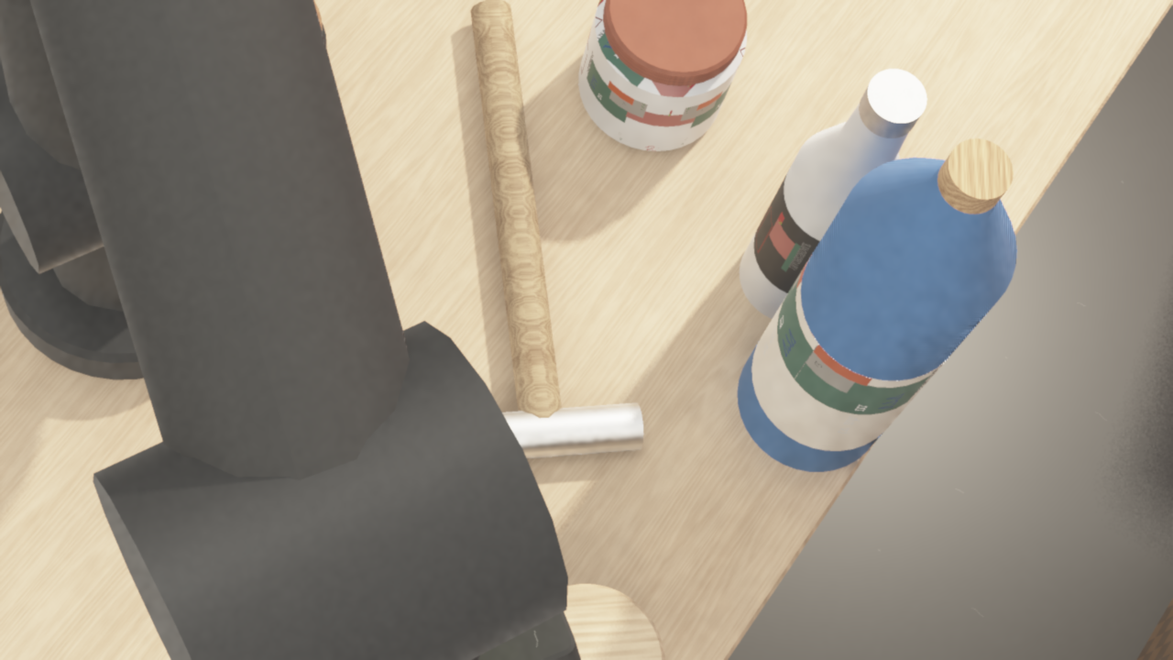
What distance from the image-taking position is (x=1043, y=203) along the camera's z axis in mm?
1990

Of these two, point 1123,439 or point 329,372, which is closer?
point 329,372

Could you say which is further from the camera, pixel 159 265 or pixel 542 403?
pixel 542 403

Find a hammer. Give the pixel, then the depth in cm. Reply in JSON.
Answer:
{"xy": [526, 266], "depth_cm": 117.4}

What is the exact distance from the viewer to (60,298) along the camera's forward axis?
1.117m

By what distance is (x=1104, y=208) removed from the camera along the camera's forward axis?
1997 mm

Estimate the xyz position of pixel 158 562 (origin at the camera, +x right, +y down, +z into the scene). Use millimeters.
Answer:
(-124, 67, 593)

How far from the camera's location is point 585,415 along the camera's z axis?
1.145 metres

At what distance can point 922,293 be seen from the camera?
37.57 inches

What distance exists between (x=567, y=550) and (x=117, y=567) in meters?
0.245

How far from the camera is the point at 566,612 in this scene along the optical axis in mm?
1022

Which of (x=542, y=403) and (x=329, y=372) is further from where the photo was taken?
(x=542, y=403)

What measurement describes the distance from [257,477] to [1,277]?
0.561 meters

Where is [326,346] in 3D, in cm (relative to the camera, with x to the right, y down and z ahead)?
(-7.7, 0.5, 60.5)

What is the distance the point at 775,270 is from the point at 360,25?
0.983ft

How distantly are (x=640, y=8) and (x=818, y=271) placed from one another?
9.14 inches

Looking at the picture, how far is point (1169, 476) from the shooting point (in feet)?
6.242

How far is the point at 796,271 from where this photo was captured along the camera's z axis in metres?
1.147
